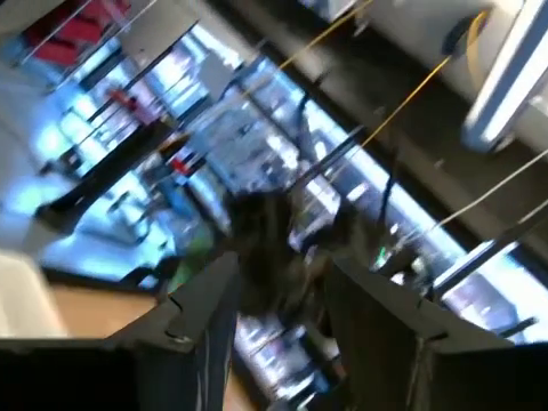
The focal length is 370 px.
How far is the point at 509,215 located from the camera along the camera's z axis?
125.50 inches

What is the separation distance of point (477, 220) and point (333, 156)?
4.461ft

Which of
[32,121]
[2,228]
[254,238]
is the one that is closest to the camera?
[254,238]

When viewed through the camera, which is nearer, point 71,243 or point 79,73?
point 71,243

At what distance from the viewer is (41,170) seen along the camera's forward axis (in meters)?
2.463

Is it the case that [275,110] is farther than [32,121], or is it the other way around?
[275,110]

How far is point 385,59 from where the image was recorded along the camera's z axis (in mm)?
3700

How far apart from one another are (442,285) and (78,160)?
324.0cm

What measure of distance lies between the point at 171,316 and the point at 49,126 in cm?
361.8

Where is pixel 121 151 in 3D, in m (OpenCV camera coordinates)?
(-0.946, -0.336, 2.217)

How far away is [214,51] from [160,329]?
4.167 meters

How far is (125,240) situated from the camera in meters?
2.936

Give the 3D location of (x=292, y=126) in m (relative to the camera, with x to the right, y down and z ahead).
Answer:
(0.182, -0.805, 3.789)

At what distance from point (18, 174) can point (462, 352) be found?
8.836ft

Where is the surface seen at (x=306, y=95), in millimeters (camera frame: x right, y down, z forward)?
(320, -1115, 3786)

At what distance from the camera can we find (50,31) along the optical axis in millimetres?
3116

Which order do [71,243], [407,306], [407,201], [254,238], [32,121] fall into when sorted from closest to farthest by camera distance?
1. [407,306]
2. [254,238]
3. [71,243]
4. [32,121]
5. [407,201]

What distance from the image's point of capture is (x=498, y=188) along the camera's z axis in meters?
3.243

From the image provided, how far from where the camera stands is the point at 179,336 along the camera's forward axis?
5.9 centimetres

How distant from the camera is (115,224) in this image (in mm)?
3002

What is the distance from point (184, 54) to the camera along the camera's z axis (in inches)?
151.89

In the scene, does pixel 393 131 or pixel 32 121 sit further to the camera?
pixel 393 131

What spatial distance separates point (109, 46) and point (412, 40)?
301.8cm
